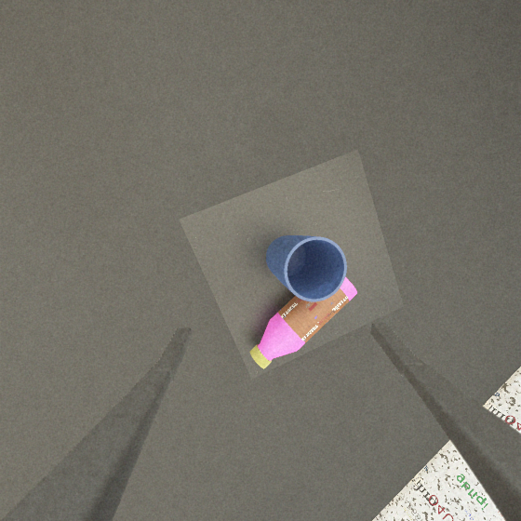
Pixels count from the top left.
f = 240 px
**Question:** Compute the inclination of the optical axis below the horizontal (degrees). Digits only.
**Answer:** 78

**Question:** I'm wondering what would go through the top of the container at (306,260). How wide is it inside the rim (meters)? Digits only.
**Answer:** 0.060

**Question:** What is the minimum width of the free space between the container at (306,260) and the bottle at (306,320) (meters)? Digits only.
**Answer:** 0.010

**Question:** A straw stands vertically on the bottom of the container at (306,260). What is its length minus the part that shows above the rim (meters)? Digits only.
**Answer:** 0.105

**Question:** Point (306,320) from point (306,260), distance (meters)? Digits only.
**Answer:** 0.087

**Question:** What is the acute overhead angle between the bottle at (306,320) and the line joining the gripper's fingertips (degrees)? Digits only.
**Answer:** 41

